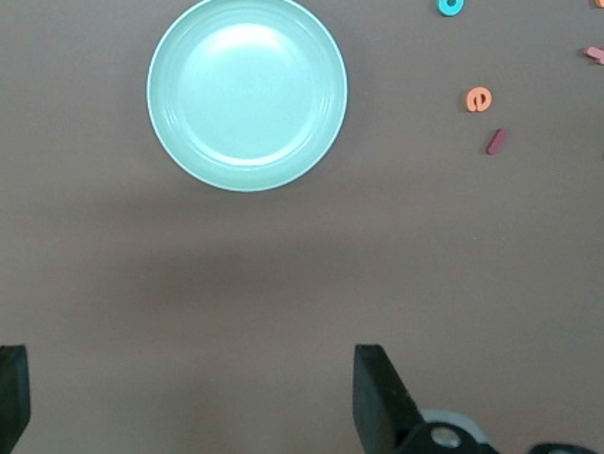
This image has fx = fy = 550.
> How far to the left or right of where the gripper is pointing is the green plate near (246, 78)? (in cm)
2.9cm right.
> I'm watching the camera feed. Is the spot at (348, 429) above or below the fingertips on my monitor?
Below.
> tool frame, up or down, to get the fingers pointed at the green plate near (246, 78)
Up.
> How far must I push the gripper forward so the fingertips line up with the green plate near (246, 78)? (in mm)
Approx. 402mm.
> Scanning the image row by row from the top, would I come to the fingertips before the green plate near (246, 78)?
No.
